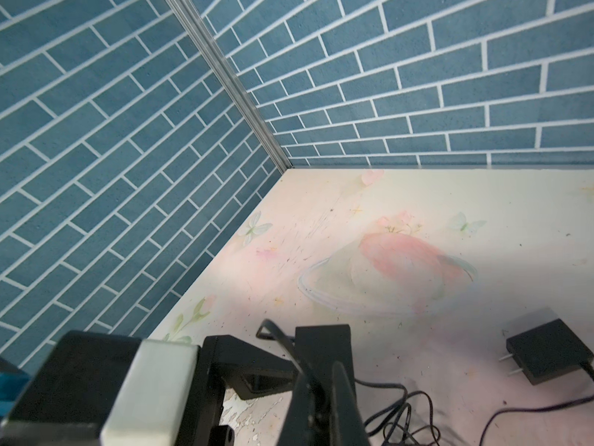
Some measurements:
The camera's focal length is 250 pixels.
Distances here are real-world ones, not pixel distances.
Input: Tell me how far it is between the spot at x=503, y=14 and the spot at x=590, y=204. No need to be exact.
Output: roughly 236 millimeters
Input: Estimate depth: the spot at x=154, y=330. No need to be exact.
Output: It's 600 millimeters away.
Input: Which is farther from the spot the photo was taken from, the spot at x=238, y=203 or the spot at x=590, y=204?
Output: Farther: the spot at x=238, y=203
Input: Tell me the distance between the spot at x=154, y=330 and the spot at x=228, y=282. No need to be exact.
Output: I get 212 millimeters.
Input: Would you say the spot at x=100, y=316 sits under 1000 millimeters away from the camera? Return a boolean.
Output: True
